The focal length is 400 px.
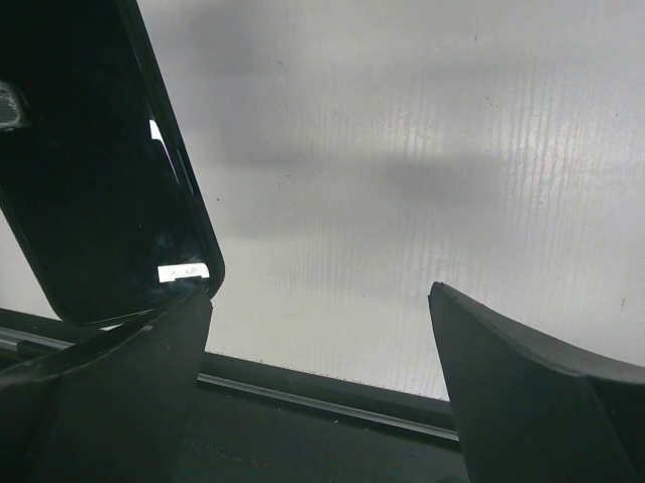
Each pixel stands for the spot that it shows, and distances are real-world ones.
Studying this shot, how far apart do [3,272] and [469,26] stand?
464 mm

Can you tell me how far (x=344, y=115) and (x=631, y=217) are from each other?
170 millimetres

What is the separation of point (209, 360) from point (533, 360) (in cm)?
30.2

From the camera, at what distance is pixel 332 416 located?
30.6 centimetres

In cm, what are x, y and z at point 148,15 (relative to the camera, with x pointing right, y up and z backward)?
(-12.0, 15.6, -27.2)

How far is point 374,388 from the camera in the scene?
28.9 centimetres

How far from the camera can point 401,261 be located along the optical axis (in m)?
0.258

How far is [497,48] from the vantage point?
0.211m

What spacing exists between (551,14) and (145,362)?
24.0 cm

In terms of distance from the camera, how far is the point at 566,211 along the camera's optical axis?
220mm

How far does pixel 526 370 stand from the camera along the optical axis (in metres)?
0.078

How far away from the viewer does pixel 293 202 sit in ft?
0.894

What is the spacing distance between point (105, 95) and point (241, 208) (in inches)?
6.06

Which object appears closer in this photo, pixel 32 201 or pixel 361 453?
pixel 32 201

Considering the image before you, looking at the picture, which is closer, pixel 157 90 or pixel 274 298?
pixel 157 90

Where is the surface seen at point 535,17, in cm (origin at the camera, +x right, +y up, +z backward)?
(11.0, 11.6, -20.3)

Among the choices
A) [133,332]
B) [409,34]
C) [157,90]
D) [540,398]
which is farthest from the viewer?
[409,34]

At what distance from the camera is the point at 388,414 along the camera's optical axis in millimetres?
292

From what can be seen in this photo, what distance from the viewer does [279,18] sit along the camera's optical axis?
0.803ft

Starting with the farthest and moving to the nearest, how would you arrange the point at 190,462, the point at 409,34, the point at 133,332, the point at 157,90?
the point at 190,462 → the point at 409,34 → the point at 157,90 → the point at 133,332

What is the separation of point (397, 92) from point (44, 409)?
225 mm

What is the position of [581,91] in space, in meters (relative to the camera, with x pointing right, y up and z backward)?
(0.135, 0.078, -0.204)

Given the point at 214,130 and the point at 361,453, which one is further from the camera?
the point at 361,453
